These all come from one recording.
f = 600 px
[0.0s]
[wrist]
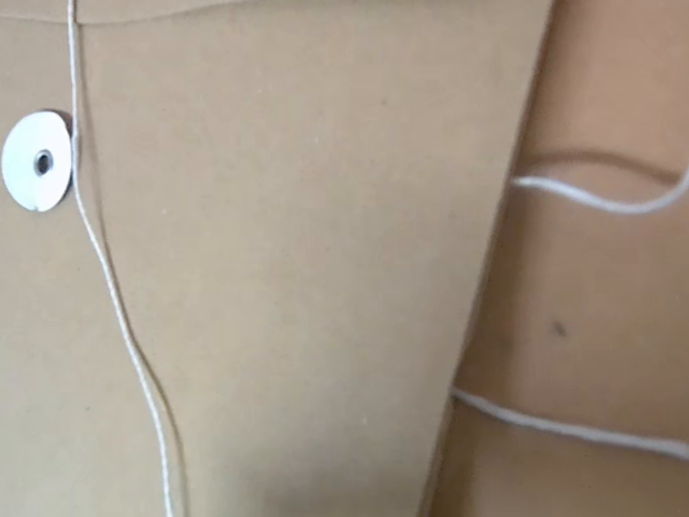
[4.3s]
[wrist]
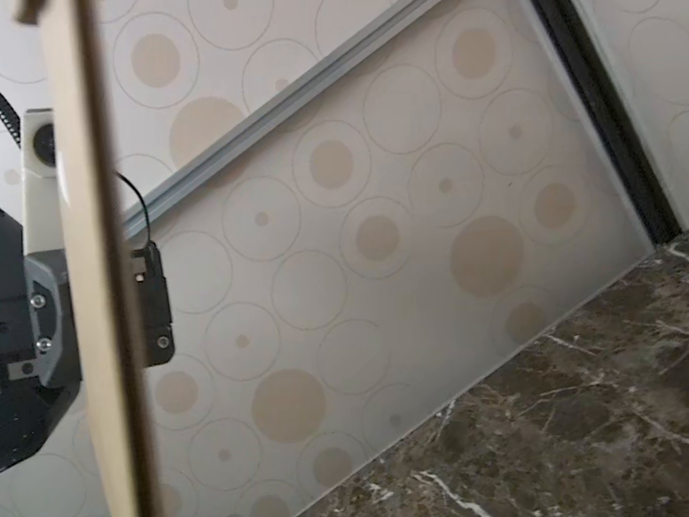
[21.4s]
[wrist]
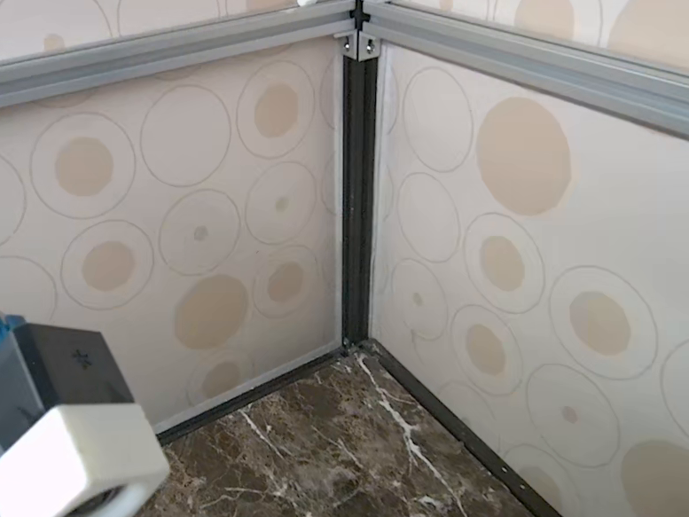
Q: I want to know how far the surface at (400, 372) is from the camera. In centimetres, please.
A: 82.6 cm.
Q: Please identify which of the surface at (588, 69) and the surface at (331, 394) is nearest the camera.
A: The surface at (588, 69).
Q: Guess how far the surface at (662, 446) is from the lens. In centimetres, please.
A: 56.0 cm.
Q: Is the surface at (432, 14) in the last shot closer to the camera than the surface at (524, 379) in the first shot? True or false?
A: False.
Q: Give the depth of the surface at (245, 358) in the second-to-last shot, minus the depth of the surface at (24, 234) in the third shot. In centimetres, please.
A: 24.1 cm.
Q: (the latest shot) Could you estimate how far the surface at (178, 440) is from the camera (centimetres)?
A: 70.1 cm.
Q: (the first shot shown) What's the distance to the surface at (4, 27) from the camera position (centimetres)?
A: 16.7 cm.
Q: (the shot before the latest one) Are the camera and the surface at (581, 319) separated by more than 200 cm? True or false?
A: False.
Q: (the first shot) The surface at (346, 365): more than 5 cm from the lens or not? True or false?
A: True.
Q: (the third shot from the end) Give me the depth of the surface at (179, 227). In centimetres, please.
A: 12.8 cm.
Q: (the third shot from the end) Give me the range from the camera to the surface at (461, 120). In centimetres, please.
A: 10.2 cm.
